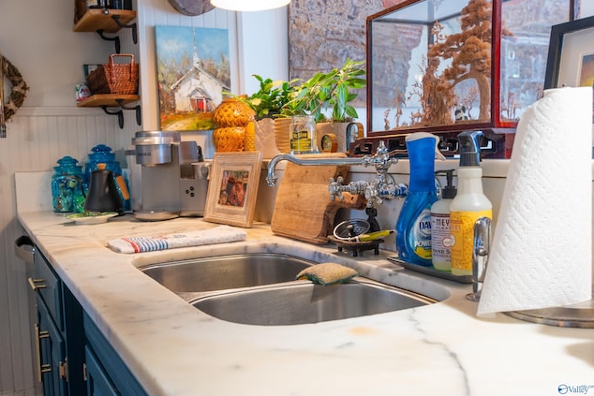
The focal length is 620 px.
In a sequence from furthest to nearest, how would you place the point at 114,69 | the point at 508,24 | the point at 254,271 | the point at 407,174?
the point at 114,69, the point at 254,271, the point at 407,174, the point at 508,24

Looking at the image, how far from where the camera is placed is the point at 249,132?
2.20 m

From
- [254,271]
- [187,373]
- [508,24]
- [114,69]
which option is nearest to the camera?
[187,373]

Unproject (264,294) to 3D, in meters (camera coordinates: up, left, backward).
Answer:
(-0.20, 0.07, -1.25)

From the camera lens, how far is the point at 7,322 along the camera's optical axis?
2908mm

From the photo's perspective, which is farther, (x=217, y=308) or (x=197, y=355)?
(x=217, y=308)

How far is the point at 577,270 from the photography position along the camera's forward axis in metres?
0.82

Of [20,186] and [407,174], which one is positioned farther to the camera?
[20,186]

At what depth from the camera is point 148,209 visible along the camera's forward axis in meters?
2.37

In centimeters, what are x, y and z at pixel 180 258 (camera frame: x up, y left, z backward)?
(-16, 30, -161)

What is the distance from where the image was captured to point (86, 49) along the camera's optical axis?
2.98 m

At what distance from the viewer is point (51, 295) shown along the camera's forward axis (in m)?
1.72

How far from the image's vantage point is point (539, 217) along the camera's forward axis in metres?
0.81

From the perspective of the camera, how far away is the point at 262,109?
223 centimetres

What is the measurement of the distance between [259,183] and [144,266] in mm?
662

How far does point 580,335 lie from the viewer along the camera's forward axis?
2.53 feet

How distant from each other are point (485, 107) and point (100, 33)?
229 centimetres

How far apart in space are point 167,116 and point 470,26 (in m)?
1.64

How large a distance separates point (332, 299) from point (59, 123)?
2.17 meters

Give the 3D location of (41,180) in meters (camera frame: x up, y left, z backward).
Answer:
(0.08, 1.20, -2.91)

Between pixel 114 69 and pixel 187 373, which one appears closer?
pixel 187 373

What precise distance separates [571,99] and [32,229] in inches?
73.4

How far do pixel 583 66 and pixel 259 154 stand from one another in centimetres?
115
